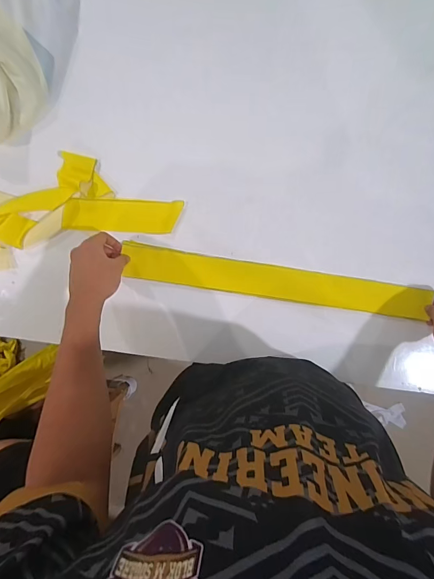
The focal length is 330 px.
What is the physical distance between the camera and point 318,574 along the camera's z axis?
19.2cm

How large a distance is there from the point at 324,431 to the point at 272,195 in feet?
1.473

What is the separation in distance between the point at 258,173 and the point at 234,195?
0.061 meters

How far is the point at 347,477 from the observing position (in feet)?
0.896

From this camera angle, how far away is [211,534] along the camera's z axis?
0.209 metres

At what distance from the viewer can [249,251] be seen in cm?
63.7

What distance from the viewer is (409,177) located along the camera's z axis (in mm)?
592

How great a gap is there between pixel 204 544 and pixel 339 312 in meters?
0.498

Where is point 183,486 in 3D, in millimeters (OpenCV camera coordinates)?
(-23, 148, 250)

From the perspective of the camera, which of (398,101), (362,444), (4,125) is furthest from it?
(4,125)

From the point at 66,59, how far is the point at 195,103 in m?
0.241

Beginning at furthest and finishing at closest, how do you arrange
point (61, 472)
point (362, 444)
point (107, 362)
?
point (107, 362), point (61, 472), point (362, 444)

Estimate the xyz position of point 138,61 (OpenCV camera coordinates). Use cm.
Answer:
(-13.5, -40.8, 60.6)

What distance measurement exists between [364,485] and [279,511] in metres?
0.082

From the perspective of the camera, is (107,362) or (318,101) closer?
(318,101)

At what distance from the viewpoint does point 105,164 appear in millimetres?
644

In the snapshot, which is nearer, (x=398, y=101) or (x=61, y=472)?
(x=61, y=472)

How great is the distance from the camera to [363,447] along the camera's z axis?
0.308 m

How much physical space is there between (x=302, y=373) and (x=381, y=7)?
0.644m

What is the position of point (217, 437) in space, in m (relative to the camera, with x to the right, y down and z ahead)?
(0.003, 0.149, 0.333)

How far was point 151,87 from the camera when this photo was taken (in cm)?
61.4

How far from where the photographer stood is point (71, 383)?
450 millimetres

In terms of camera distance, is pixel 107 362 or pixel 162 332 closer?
pixel 162 332
